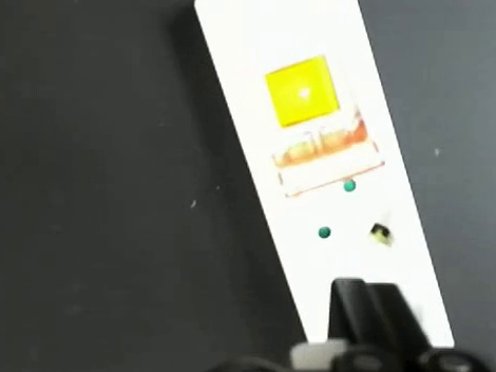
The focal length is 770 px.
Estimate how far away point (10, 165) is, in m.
0.296
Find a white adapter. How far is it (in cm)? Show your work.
Position in the image: (283, 23)
Edges: (239, 136), (384, 94)
Apparent size = √((384 - 239)² + (136 - 94)²) = 151 px
True size ≈ 4.9 cm
Depth = focal length × true size / apparent size = 770 × 4.9 / 151 = 25.0 cm
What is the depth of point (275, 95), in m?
0.253
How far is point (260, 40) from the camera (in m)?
0.248
